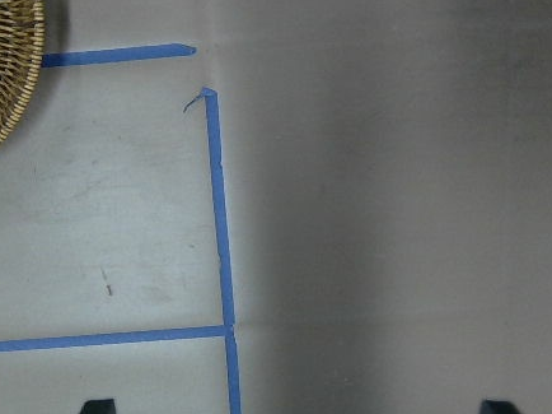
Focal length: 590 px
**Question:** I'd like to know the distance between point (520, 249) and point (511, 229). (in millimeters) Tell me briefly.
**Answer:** ~19 millimetres

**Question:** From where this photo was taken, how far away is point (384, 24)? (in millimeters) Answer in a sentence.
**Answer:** Its depth is about 468 millimetres.

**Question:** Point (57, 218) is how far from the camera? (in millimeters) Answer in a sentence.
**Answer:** The camera is 477 millimetres from point (57, 218).

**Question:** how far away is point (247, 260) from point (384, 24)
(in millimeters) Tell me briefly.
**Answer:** Straight line: 217 millimetres.

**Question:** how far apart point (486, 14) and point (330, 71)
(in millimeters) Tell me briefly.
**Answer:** Looks like 128 millimetres.

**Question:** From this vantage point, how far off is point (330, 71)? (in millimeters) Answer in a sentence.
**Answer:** It's about 471 millimetres away.

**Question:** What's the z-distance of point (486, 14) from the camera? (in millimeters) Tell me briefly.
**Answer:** Depth: 473 millimetres.

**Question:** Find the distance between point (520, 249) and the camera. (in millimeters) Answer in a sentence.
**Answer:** Its depth is about 508 millimetres.

